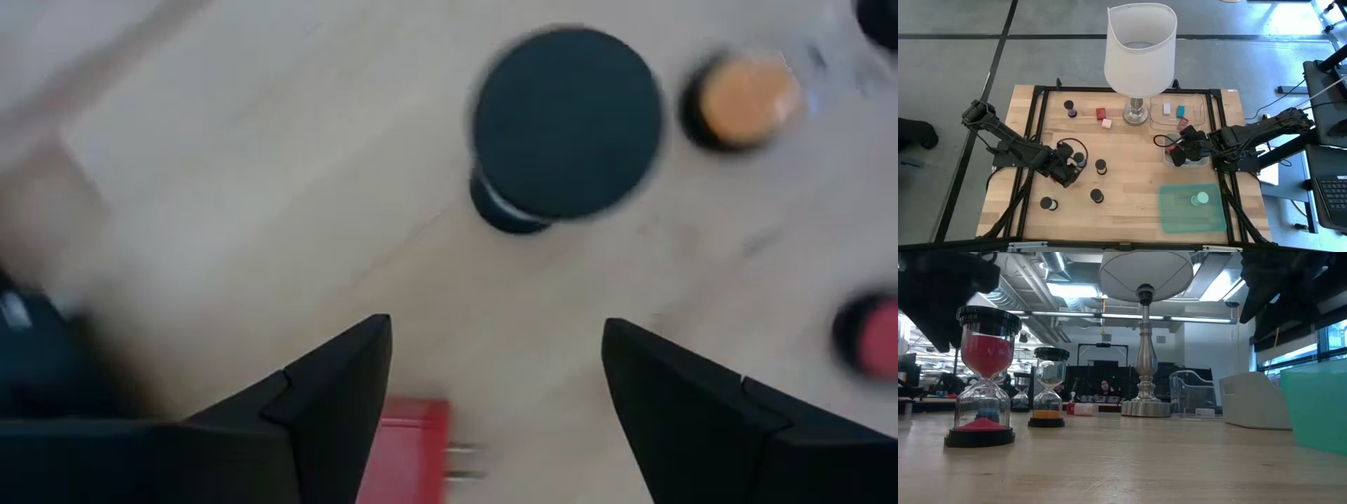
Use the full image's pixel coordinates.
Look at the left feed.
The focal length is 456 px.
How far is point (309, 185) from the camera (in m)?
0.207
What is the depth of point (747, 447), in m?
0.060
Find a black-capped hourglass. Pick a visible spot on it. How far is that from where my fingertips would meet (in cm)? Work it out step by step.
Where the fingertips would meet: pixel (494, 336), depth ≈ 11.0 cm
Black-capped hourglass: pixel (564, 119), depth ≈ 10.7 cm
Forward = object depth - fingertip depth = 10.7 - 11.0 = -0.3 cm
Right of the fingertips ≈ 1.6 cm
Down from the fingertips ≈ -5.1 cm
Total distance = √(forward² + right² + down²) = √((-0.3)² + 1.6² + (-5.1)²) = 5.4 cm
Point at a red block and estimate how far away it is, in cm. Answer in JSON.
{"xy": [414, 447], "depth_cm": 18.5}
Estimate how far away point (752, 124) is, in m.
0.186
